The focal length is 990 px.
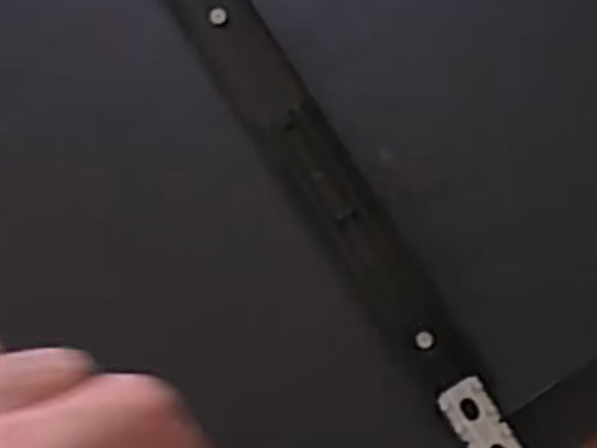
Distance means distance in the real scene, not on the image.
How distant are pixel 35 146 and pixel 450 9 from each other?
0.776ft

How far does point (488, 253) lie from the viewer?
0.475 meters

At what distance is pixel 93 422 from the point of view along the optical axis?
0.219 metres

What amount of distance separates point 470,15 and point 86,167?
0.765 feet

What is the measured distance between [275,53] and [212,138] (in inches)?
5.59

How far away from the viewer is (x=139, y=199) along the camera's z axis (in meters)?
0.596

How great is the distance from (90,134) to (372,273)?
199 millimetres

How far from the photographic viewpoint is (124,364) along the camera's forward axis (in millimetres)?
587

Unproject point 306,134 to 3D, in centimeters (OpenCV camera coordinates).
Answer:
(0.4, -4.4, 48.9)

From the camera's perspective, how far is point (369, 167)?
0.484m

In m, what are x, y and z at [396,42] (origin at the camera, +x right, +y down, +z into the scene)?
(0.049, -0.091, 0.495)

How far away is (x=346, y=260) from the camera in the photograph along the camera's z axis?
0.475 m

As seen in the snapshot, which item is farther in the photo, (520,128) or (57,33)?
(57,33)

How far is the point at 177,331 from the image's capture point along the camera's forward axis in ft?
1.993

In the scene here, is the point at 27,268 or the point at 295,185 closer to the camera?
the point at 295,185

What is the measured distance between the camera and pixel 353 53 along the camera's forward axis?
49.4 centimetres

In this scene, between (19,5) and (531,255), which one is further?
(19,5)

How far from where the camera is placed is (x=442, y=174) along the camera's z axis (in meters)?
0.485

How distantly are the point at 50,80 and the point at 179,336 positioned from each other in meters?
0.168

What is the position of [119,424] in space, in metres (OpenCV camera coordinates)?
(-0.040, 0.045, 0.225)

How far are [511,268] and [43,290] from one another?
0.255 metres
